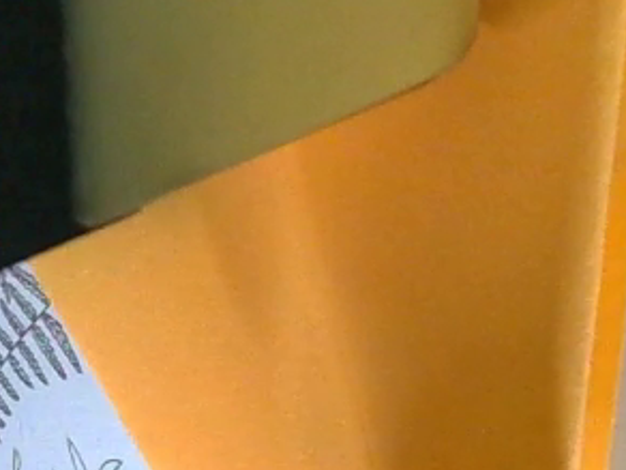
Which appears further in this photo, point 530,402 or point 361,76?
point 530,402

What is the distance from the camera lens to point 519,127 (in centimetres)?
7.7

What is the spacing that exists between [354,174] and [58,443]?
80mm

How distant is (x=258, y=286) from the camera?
10.2 cm

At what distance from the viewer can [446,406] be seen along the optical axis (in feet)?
0.293

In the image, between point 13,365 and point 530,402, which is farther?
point 13,365

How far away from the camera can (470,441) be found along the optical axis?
88mm

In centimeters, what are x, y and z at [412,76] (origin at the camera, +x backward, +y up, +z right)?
(-6.2, 1.2, 0.7)

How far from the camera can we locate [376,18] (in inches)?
2.25

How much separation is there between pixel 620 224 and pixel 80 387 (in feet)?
0.293

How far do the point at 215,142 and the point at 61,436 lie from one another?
0.105m

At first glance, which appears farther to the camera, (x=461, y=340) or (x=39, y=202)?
(x=461, y=340)

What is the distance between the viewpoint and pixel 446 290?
3.37 inches

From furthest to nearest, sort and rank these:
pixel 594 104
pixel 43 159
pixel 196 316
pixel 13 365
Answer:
pixel 13 365 → pixel 196 316 → pixel 594 104 → pixel 43 159

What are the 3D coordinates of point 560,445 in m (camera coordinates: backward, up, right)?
(-0.082, -0.021, 0.024)

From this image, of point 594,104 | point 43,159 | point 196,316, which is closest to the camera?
point 43,159

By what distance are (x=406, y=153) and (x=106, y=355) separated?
0.199 feet

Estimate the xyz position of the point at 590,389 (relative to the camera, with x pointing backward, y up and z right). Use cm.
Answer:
(-7.9, -1.5, 2.6)

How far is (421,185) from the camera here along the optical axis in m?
0.084

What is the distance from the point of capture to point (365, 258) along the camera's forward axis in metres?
0.091

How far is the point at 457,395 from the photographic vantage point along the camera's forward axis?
8.8 centimetres

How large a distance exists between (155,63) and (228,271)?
6.1 centimetres

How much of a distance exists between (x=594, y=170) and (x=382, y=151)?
0.022 meters
